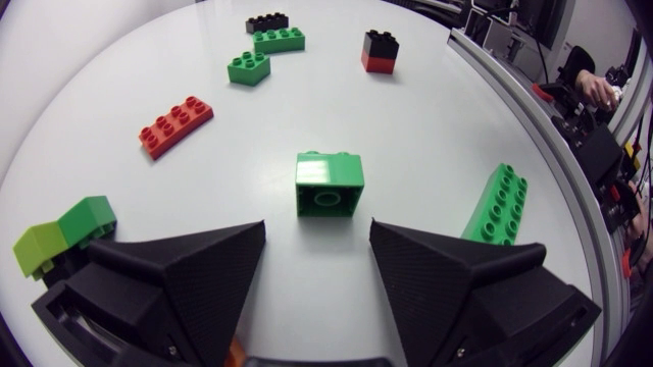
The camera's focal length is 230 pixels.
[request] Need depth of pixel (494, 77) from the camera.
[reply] Maybe 25.3cm.
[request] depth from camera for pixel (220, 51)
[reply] Roughly 26.7cm from the viewpoint.
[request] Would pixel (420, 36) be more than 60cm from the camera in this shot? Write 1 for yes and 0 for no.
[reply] 0
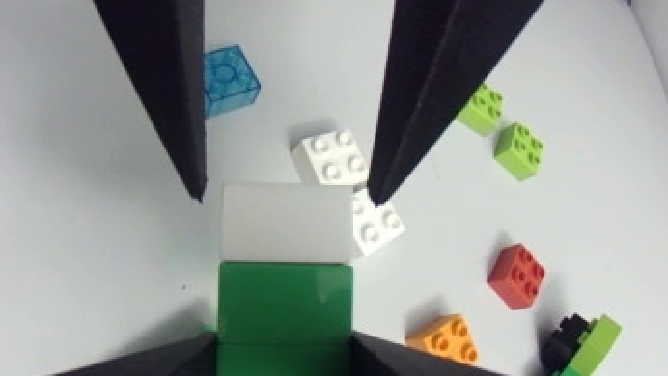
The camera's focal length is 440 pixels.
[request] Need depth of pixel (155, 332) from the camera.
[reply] Maybe 18.7cm.
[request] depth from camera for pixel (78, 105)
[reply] Roughly 20.6cm from the viewpoint.
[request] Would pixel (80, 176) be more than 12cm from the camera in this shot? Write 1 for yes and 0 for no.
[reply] 1
